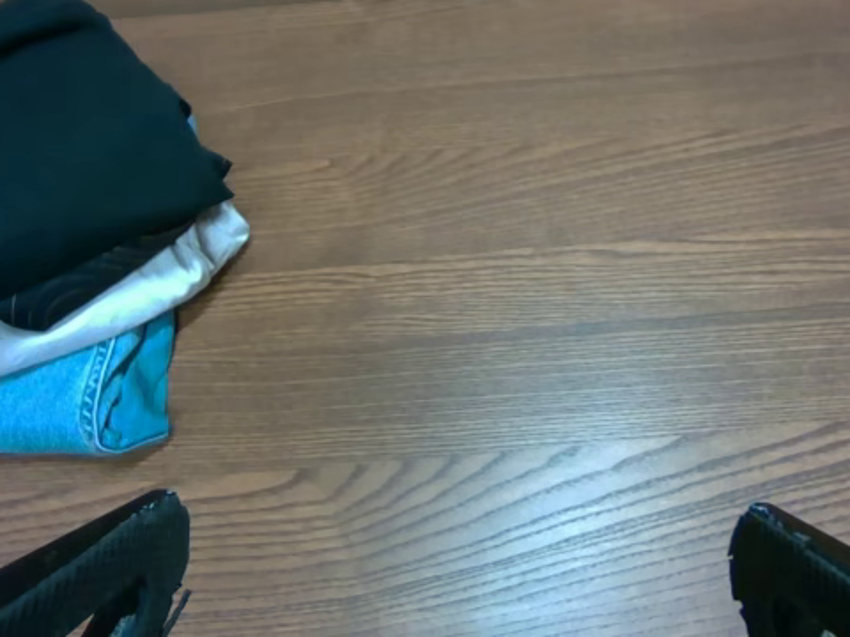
- What's the sideways correction so the jaws line up with the white garment near 107,310 in m? Answer in JSON. Use signs: + is left.
- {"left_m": 0.241}
- How far must you still advance to be level with the white garment near 107,310 in m? Answer in JSON.
- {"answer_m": 0.277}
